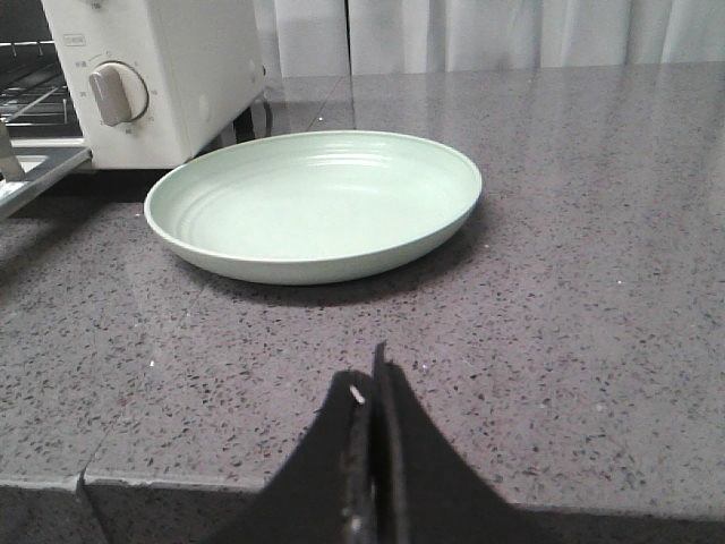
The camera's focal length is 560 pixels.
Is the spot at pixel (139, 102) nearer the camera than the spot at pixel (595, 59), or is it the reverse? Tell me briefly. Looks like the spot at pixel (139, 102).
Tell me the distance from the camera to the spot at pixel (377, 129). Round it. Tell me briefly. The depth is 51 centimeters.
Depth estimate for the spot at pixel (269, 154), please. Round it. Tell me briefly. I'd estimate 41 centimeters.
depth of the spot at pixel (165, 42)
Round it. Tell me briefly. The camera is 34 centimeters from the spot at pixel (165, 42).
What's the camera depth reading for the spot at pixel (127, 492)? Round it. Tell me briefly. Roughly 19 centimeters from the viewpoint.
